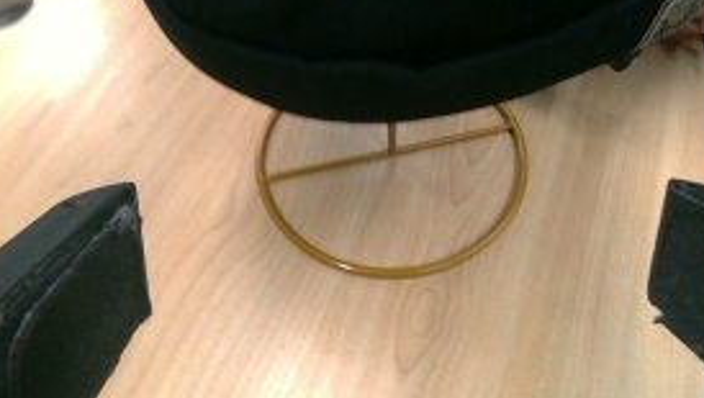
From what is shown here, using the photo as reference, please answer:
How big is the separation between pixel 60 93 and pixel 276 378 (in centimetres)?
24.7

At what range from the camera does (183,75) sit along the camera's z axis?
14.59 inches

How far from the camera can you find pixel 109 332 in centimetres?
8.2

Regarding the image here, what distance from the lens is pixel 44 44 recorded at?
0.395 m

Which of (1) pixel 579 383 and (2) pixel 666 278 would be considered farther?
(1) pixel 579 383

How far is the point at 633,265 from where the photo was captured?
0.940 ft

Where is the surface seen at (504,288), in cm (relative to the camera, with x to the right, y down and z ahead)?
(7.7, 4.5, 28.5)

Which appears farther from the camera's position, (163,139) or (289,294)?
(163,139)

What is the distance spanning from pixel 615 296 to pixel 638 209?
54 millimetres

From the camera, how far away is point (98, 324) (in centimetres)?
7.9

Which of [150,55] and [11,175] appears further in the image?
[150,55]

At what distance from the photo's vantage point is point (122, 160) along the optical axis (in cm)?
33.9

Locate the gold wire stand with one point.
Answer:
(391, 196)

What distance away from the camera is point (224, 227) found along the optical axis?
0.312 m

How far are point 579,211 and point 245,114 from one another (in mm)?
205

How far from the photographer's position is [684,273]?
0.293ft

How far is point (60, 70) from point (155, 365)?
0.229 m

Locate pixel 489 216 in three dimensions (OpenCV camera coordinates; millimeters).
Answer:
(74, 9, 305)
